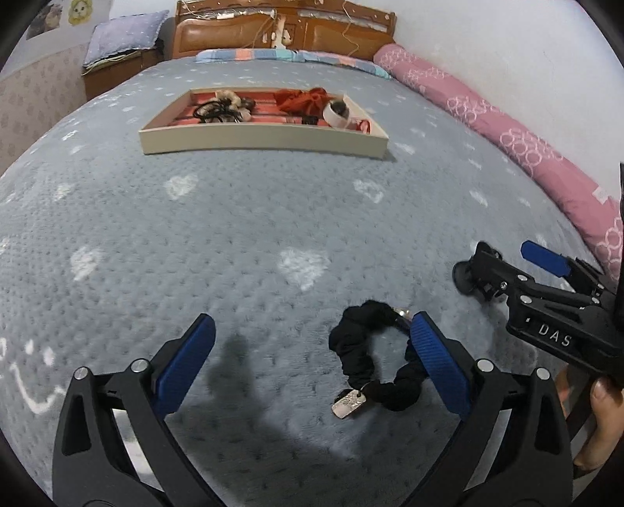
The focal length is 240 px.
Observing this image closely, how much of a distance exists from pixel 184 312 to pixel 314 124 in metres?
0.320

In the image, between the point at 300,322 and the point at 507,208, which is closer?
the point at 300,322

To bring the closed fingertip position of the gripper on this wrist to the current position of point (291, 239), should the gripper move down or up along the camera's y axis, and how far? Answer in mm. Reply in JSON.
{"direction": "up", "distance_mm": 42}

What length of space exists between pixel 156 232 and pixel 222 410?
0.475 feet

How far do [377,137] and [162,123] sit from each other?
31.6 cm

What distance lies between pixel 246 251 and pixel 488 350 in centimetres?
20.0

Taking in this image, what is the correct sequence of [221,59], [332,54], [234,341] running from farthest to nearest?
[332,54], [221,59], [234,341]

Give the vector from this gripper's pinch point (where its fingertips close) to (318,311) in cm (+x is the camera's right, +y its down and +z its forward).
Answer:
(0.4, 0.4, 1.5)

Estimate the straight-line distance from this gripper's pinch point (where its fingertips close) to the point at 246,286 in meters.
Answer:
0.048

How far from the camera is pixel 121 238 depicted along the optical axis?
156 mm

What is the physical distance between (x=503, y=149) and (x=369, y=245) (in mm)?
839

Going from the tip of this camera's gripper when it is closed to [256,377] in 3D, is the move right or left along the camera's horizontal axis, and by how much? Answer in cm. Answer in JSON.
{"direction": "left", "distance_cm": 2.9}

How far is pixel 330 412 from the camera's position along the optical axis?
10.3 cm

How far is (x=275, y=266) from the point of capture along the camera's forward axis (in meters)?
0.166

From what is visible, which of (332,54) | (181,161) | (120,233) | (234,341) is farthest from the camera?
(332,54)

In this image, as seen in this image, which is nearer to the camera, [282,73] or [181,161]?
[181,161]

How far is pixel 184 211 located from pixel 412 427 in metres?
0.231

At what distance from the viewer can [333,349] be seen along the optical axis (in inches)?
5.00

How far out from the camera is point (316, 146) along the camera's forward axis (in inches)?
11.14

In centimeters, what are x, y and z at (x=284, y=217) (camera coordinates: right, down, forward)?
(-2.3, -2.6, 20.1)

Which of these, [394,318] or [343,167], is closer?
[394,318]

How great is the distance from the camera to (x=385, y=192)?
0.255m

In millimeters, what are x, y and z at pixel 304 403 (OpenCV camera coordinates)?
(-4, 79, 105)

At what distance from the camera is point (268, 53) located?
1.080m

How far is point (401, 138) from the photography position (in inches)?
15.39

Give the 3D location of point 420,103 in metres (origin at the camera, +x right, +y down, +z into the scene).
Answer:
(0.431, -0.577, 0.766)

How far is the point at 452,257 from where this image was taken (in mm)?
201
